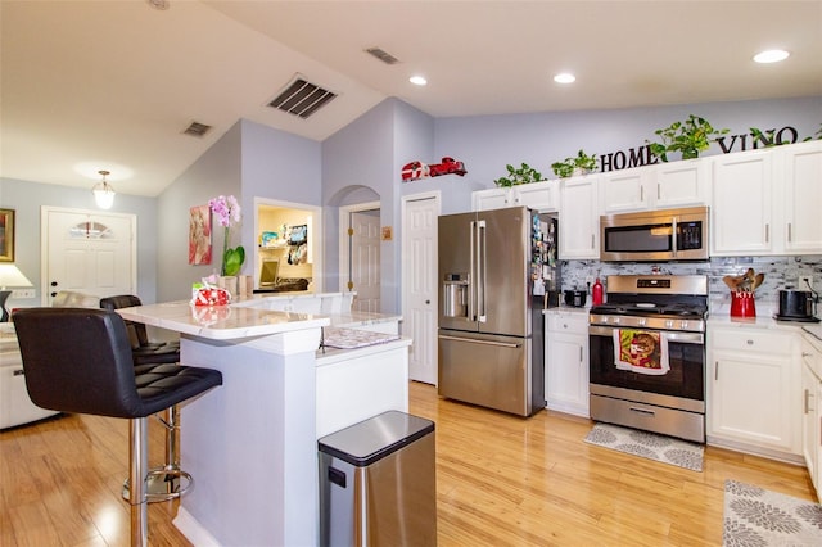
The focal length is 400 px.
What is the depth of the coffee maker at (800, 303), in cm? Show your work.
Opposite edges: (778, 302), (818, 302)
Real size ≈ 27.3 cm
Size in the image = 818 - 778 = 40 px
Depth = focal length · real size / size in the image = 400 · 27.3 / 40 = 273.0 cm
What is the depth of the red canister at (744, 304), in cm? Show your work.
Opposite edges: (743, 291), (743, 318)
Real size ≈ 20.0 cm
Size in the image = 318 - 291 = 27 px
Depth = focal length · real size / size in the image = 400 · 20.0 / 27 = 296.3 cm
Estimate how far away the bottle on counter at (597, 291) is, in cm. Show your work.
Opposite edges: (597, 277), (598, 306)
Real size ≈ 26.2 cm
Size in the image = √((598 - 597)² + (306 - 277)²) = 29 px
Depth = focal length · real size / size in the image = 400 · 26.2 / 29 = 361.4 cm
